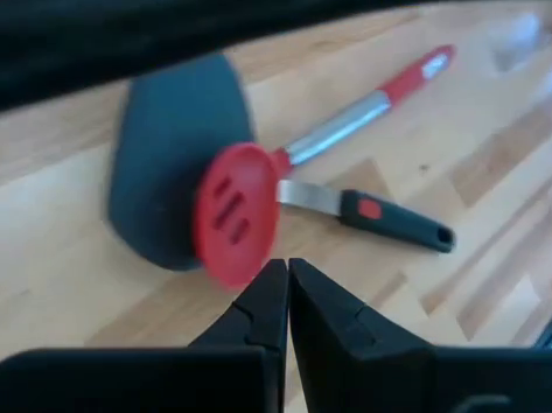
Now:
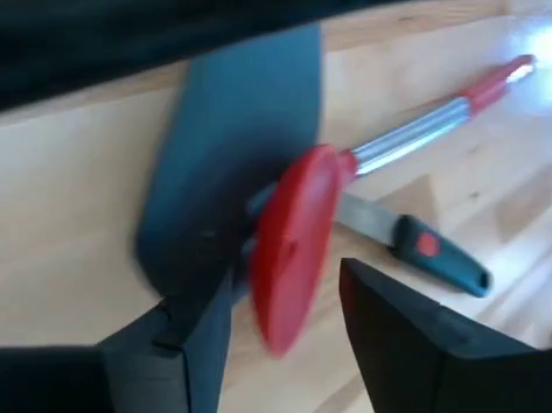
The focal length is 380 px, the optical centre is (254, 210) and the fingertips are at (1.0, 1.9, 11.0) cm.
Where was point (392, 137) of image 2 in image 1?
[319, 131]
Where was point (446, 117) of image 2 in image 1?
[366, 109]
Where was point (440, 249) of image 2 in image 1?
[384, 211]
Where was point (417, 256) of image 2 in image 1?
[365, 221]
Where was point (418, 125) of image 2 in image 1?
[340, 119]
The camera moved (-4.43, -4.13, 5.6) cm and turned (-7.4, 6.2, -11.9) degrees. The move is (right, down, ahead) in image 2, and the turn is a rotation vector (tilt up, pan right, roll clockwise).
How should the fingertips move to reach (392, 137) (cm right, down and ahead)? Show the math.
Match in image 1: (319, 131)
Lens distortion: small
Without the rotation = (319, 131) rotated by (7.4, -6.2, 11.9) degrees = (299, 91)
Shift in x = 299 - 392 = -93 px
Pixels from centre = 299 - 254 = 45 px
Depth = (focal length * move right - pixels from centre * move ahead) / shift = (380 * (-4.43) - 45 * 5.6) / (-93) = (-1683.4 - 252) / (-93) = -1935.4 / (-93) = 20.8 cm
Right of the camera = (x - centre x) * depth / focal length = (392 - 254) * 20.8 / 380 = 7.6 cm
Down from the camera = (y - centre y) * depth / focal length = (137 - 210) * 20.8 / 380 = -4.0 cm
Offset = (right, down, depth) - fingertips = (7.6, -4.0, 20.8) - (1.0, 1.9, 11.0) = (6.6, -5.9, 9.8) cm
Would the fingertips close on that exact spot? no
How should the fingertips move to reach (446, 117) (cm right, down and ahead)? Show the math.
Match in image 1: (366, 109)
Lens distortion: small
Without the rotation = (366, 109) rotated by (7.4, -6.2, 11.9) degrees = (350, 80)
Shift in x = 350 - 446 = -96 px
Pixels from centre = 350 - 254 = 96 px
Depth = (focal length * move right - pixels from centre * move ahead) / shift = (380 * (-4.43) - 96 * 5.6) / (-96) = (-1683.4 - 537.6) / (-96) = -2221 / (-96) = 23.1 cm
Right of the camera = (x - centre x) * depth / focal length = (446 - 254) * 23.1 / 380 = 11.7 cm
Down from the camera = (y - centre y) * depth / focal length = (117 - 210) * 23.1 / 380 = -5.7 cm
Offset = (right, down, depth) - fingertips = (11.7, -5.7, 23.1) - (1.0, 1.9, 11.0) = (10.7, -7.6, 12.1) cm
Would the fingertips close on that exact spot? no
